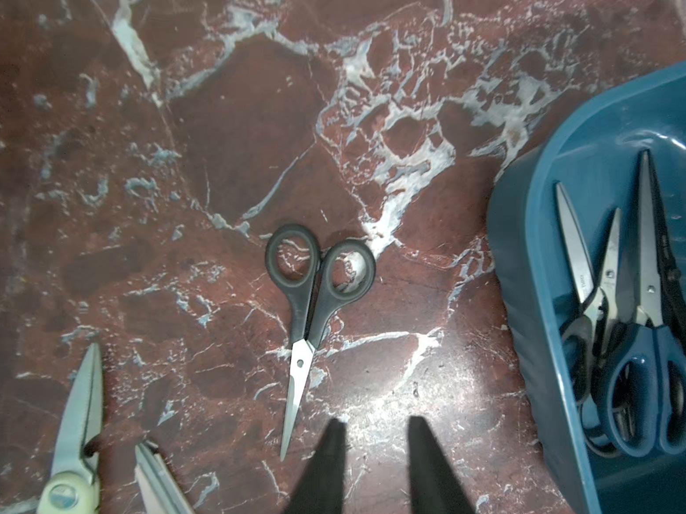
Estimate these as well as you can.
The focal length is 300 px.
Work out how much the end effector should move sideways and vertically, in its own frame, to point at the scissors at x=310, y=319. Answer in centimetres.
Left: 4.0 centimeters, then down: 2.3 centimeters.
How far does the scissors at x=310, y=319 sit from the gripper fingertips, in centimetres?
~9.5 centimeters.
